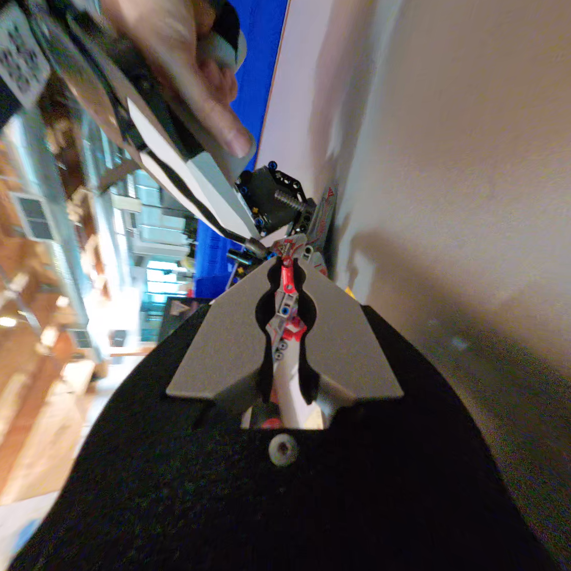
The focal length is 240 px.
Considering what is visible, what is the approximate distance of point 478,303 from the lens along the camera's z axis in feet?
0.306

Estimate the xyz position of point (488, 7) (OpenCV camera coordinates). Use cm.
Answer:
(8.2, -11.2, 9.7)

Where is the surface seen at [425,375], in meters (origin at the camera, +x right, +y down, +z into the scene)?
(0.041, 0.026, 0.070)

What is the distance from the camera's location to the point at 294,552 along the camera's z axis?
38mm

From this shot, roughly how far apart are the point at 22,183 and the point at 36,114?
80.1 cm

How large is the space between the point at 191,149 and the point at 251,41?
0.401 meters

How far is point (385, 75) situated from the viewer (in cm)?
15.1

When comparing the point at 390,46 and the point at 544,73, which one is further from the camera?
the point at 390,46

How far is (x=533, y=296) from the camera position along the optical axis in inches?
3.09

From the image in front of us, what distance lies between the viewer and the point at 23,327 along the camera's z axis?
12.940 ft

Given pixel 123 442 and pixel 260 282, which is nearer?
pixel 123 442

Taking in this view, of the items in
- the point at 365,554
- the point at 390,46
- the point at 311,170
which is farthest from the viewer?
the point at 311,170

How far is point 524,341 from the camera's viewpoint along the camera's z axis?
0.080 m

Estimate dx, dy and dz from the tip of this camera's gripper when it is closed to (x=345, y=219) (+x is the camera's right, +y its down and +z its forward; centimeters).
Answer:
(4.5, -3.6, 3.0)

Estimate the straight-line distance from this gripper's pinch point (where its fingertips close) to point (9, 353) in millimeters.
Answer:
5538

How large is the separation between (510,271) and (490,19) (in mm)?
102

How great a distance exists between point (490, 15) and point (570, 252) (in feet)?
0.332

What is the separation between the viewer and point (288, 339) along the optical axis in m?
0.170

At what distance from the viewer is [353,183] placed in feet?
0.577

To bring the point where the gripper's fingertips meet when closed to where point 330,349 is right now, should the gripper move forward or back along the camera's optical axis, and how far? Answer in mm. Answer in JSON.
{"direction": "back", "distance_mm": 75}

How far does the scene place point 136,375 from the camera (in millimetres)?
69

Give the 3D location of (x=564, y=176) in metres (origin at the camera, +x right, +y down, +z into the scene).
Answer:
(0.086, -0.033, 0.073)

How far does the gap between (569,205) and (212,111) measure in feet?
0.532

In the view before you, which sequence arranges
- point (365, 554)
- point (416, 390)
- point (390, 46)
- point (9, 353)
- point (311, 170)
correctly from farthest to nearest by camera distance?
point (9, 353), point (311, 170), point (390, 46), point (416, 390), point (365, 554)

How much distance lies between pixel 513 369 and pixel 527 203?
0.057m

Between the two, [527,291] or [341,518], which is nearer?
[341,518]

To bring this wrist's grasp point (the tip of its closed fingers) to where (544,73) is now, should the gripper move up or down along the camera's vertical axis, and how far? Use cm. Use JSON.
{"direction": "up", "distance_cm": 5.6}
